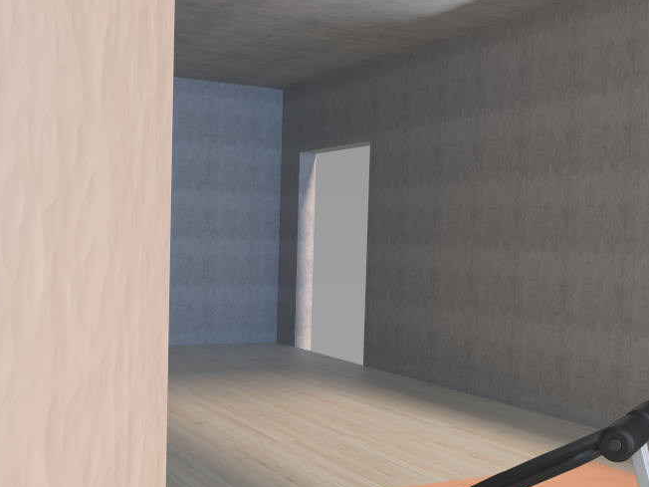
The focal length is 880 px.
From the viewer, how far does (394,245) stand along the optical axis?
7.69 m

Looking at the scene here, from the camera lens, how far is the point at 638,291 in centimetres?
528

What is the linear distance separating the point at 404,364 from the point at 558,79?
277cm

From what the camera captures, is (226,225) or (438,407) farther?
(226,225)

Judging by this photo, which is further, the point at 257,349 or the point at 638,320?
the point at 257,349

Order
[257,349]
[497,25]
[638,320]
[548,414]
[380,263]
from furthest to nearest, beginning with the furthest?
[257,349]
[380,263]
[497,25]
[548,414]
[638,320]

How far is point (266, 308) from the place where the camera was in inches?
382

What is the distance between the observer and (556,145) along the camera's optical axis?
595 cm

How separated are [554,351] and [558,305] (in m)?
0.31

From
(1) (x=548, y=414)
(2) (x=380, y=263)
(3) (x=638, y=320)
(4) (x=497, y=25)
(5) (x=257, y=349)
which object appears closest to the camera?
(3) (x=638, y=320)

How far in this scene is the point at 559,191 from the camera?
591cm

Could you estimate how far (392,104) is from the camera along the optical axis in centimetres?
777

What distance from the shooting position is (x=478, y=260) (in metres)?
6.65

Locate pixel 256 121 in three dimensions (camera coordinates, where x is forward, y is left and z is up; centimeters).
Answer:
(962, 73, 130)

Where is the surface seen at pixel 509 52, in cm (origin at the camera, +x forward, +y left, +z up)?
(641, -133, 137)

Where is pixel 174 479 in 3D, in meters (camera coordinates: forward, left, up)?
(4.11, 0.71, -1.11)

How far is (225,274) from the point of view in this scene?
9474mm

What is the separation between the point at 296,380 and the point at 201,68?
3343mm

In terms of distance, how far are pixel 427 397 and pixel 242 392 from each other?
1.37 m

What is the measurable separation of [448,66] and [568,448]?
17.3ft

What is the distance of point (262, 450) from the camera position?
4725 millimetres

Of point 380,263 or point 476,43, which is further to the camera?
point 380,263

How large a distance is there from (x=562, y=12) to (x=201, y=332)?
5.11m
